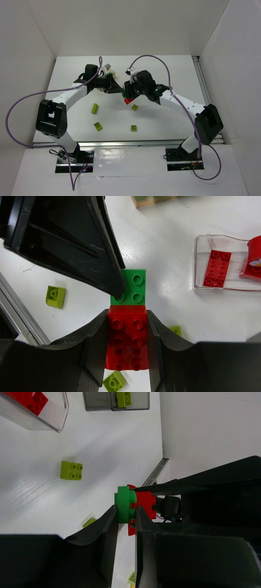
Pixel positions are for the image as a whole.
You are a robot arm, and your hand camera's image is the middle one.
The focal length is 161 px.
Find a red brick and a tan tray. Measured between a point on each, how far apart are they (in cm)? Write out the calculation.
Red brick: at (127, 343), depth: about 13.3 cm
Tan tray: at (147, 203), depth: about 32.3 cm
Gap in the image plane: about 22.6 cm
Depth gap = 32.3 - 13.3 = 19.0 cm
Total distance = sqrt(gap in the image plane^2 + depth gap^2) = sqrt(22.6^2 + 19.0^2) = 29.5 cm
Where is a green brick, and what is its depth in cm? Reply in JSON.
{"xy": [134, 292], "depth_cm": 14.0}
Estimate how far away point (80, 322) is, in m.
0.347
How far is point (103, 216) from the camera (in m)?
0.138
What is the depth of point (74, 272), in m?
0.120
